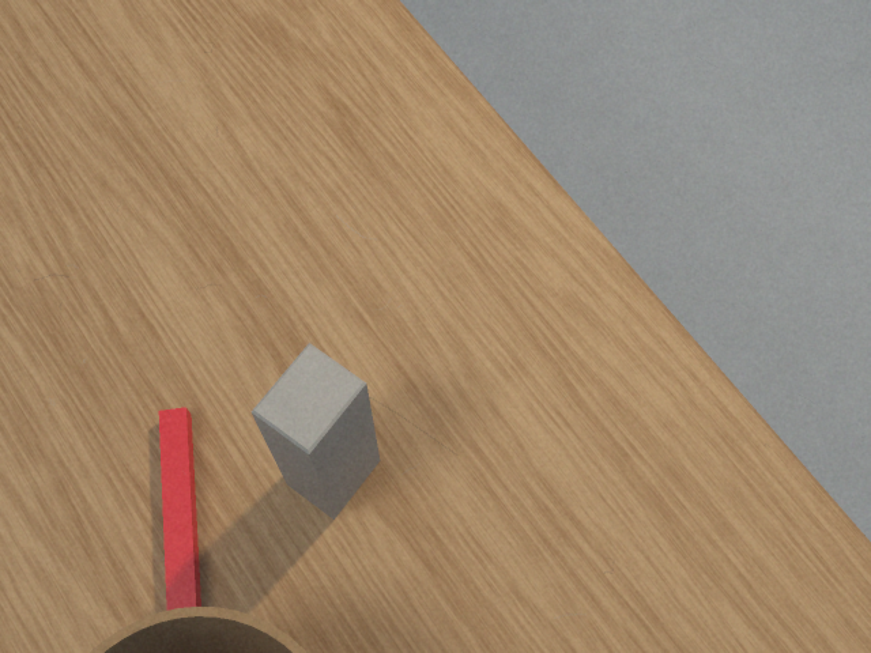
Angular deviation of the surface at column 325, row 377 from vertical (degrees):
90
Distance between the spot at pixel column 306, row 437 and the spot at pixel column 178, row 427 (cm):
8.9
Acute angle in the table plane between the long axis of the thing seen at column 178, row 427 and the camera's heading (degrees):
7
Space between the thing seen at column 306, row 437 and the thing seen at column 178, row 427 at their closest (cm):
3.0
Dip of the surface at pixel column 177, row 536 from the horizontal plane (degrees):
0
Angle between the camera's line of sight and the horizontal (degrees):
67
